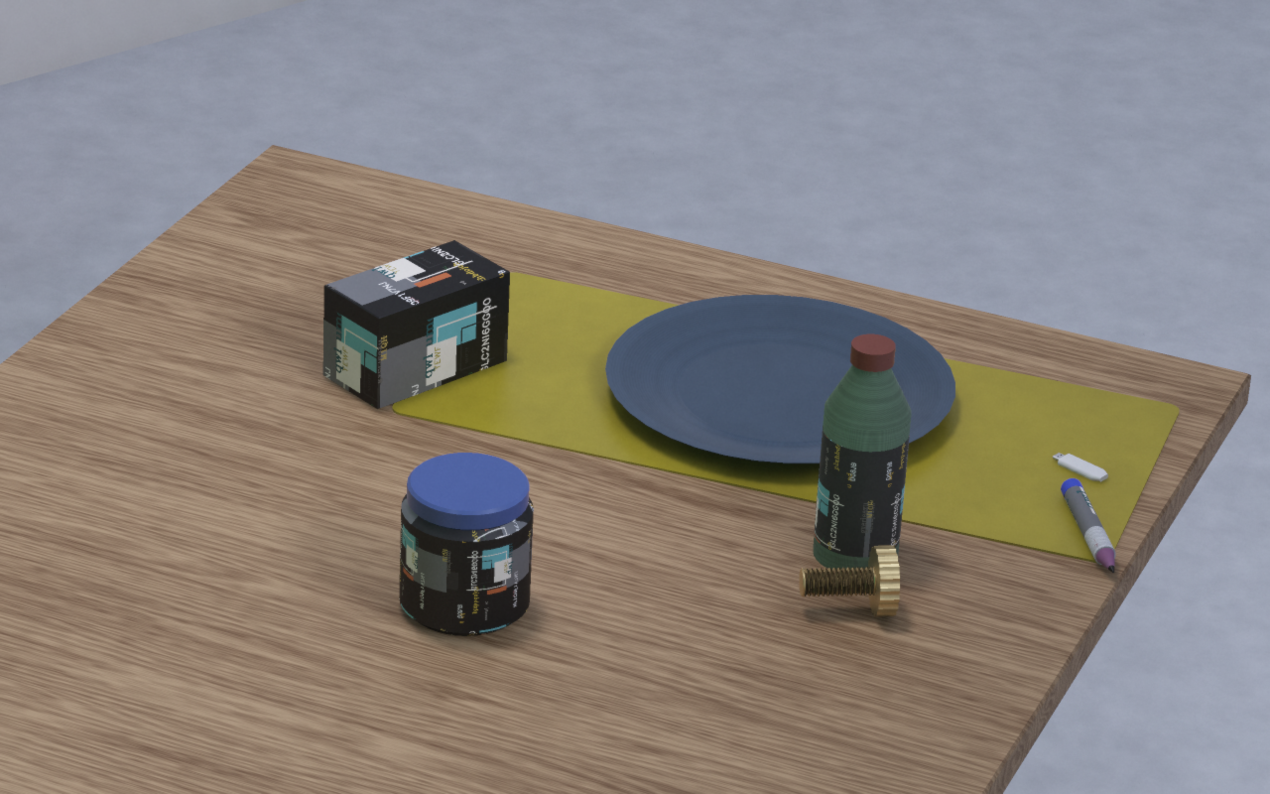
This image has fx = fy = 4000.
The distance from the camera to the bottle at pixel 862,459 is 2.7 m.
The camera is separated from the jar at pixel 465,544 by 2.6 m.
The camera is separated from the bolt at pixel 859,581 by 2.7 m.
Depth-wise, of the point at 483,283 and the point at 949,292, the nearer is the point at 483,283.
